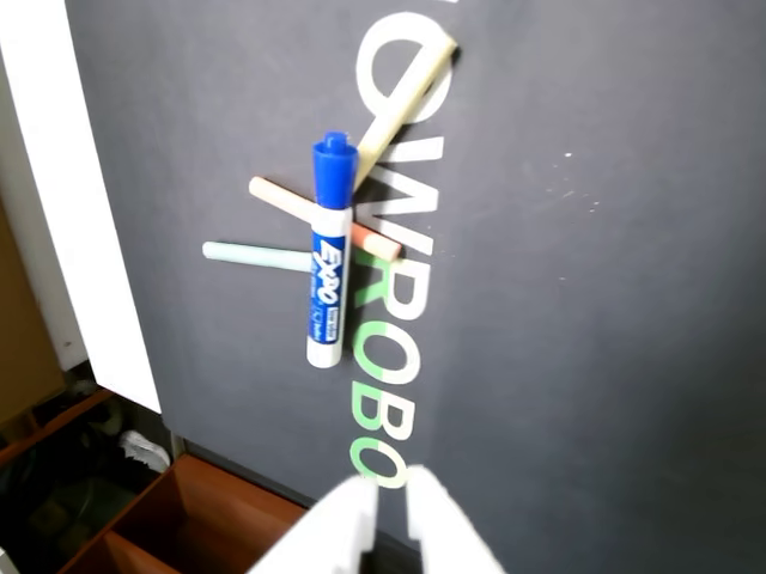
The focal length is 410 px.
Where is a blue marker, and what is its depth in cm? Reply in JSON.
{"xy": [336, 156], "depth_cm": 15.6}
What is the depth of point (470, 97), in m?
0.156
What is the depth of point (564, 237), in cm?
16.2
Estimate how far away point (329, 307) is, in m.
0.198
